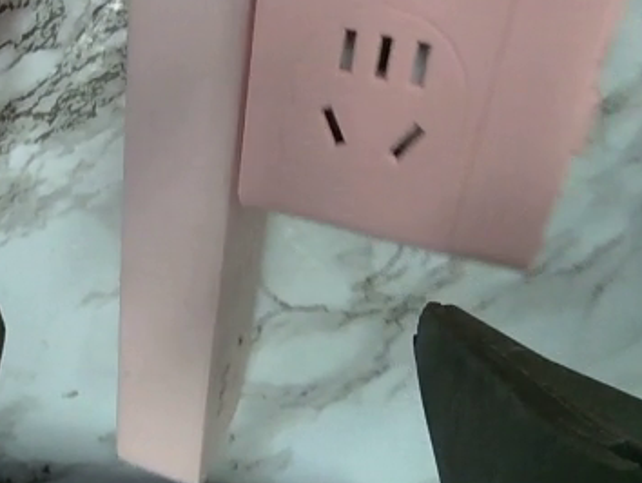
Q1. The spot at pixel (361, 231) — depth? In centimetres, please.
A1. 14.1 centimetres

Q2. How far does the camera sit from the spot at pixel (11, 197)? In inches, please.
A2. 8.0 inches

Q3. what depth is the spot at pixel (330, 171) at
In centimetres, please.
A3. 13.6 centimetres

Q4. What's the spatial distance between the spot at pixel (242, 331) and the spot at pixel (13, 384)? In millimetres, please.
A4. 92 millimetres

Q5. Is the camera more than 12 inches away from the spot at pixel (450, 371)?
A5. no

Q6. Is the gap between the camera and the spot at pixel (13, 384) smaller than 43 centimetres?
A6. yes

